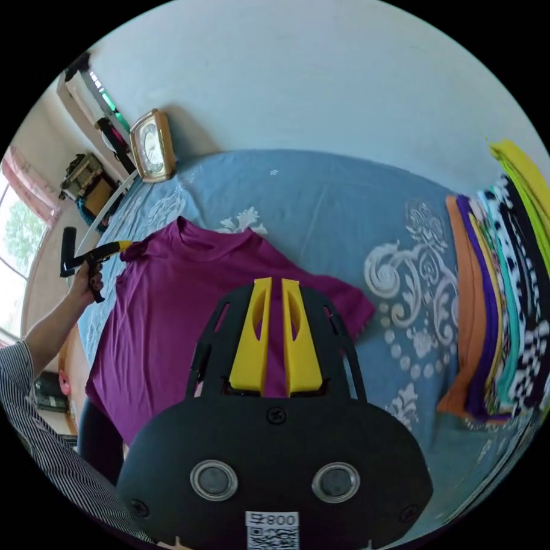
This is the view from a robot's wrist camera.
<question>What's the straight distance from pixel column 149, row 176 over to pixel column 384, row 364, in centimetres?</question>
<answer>around 179.0 cm</answer>
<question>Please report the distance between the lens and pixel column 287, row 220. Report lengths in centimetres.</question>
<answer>around 50.5 cm</answer>
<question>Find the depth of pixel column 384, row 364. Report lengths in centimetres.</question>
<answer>around 28.7 cm</answer>
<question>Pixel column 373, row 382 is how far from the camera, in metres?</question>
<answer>around 0.277 m</answer>
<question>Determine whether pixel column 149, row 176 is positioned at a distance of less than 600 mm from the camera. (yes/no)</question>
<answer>no</answer>
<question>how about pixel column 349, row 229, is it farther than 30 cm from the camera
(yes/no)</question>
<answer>yes</answer>
